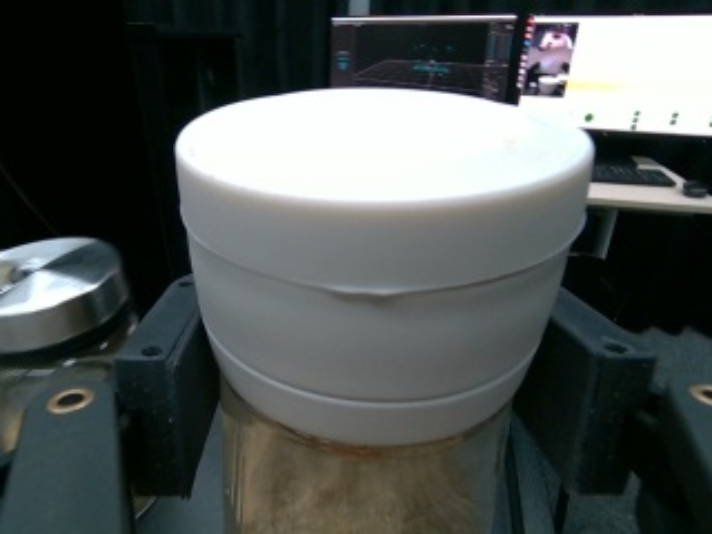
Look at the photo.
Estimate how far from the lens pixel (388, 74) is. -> 182 centimeters.
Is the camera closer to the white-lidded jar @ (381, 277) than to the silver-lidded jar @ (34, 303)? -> Yep.
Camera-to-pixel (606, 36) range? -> 166 centimeters.
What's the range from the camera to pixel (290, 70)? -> 185 centimeters.
